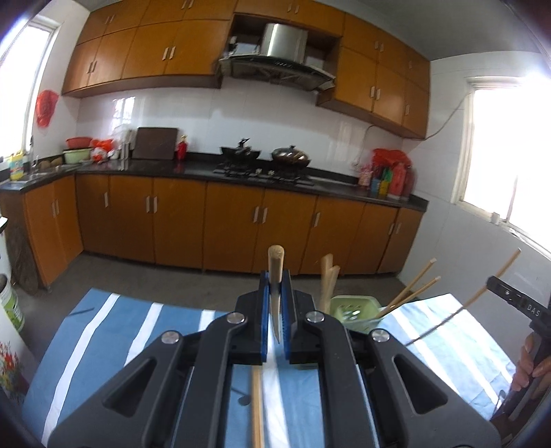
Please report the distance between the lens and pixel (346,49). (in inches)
48.2 in.

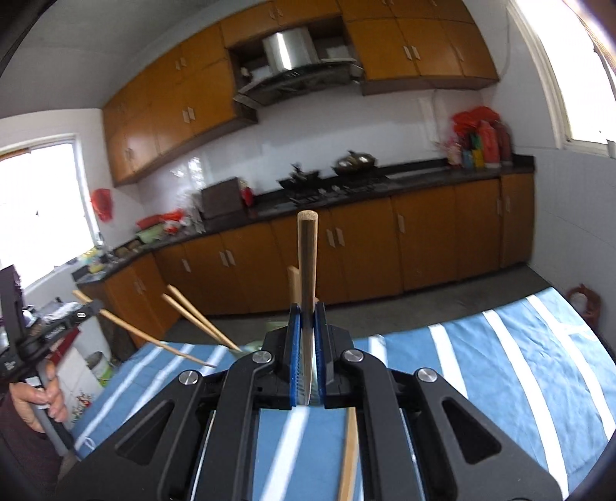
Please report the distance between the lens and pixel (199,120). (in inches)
57.7 in.

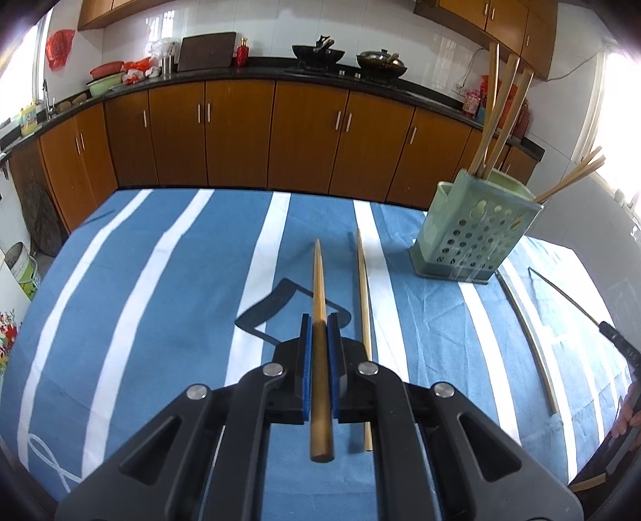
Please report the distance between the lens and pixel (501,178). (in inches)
9.3 in.

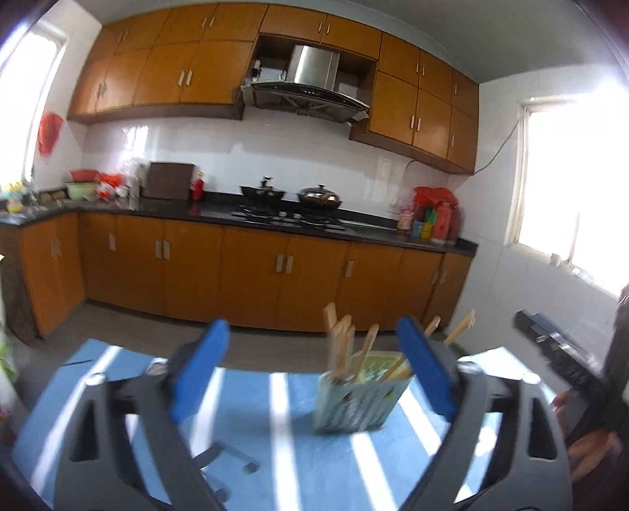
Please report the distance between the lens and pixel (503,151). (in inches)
54.3 in.

